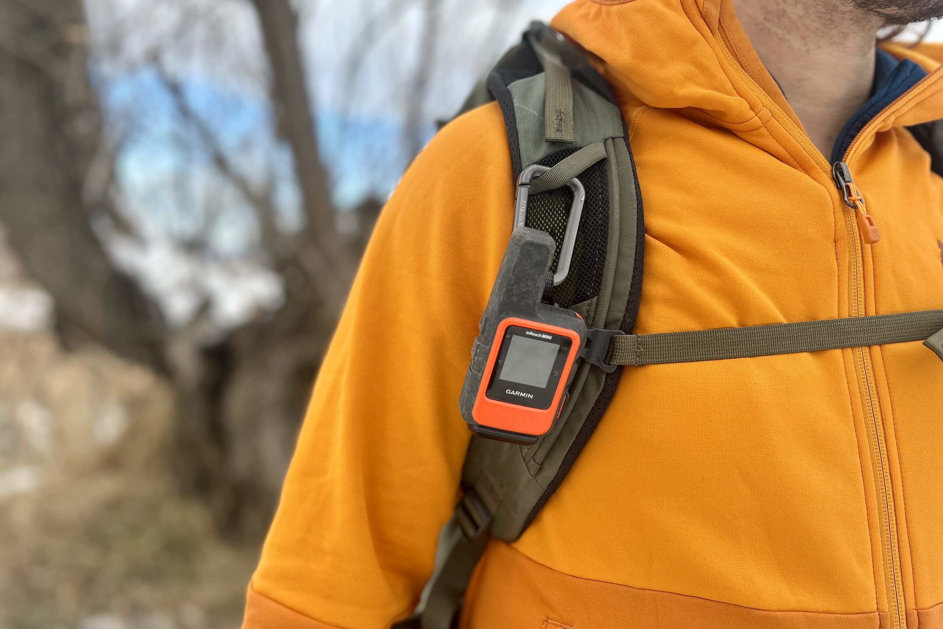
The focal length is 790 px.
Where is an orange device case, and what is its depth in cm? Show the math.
Pixel: (517, 411)
Edge pixels: (501, 429), (554, 325)
Size in the image = sqrt((554 - 501)^2 + (429 - 325)^2) = 117 px
Actual size ≈ 5.6 cm
Distance = focal length * actual size / size in the image = 790 * 5.6 / 117 = 37.8 cm
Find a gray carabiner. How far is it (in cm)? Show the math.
Pixel: (570, 220)
Edge pixels: (531, 164), (568, 273)
Size in the image = sqrt((568 - 531)^2 + (273 - 164)^2) = 115 px
Actual size ≈ 5.5 cm
Distance = focal length * actual size / size in the image = 790 * 5.5 / 115 = 37.8 cm
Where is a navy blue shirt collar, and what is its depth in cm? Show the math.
Pixel: (880, 97)
Edge pixels: (832, 162), (907, 59)
Size in the image = sqrt((907 - 832)^2 + (162 - 59)^2) = 127 px
Actual size ≈ 7.2 cm
Distance = focal length * actual size / size in the image = 790 * 7.2 / 127 = 44.8 cm
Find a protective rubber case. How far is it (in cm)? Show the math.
Pixel: (491, 344)
Edge pixels: (507, 440), (535, 229)
Size in the image = sqrt((535 - 507)^2 + (440 - 229)^2) = 213 px
Actual size ≈ 10.0 cm
Distance = focal length * actual size / size in the image = 790 * 10.0 / 213 = 37.1 cm
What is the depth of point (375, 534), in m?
0.427
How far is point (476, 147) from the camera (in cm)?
40.9
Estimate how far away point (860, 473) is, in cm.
37.5
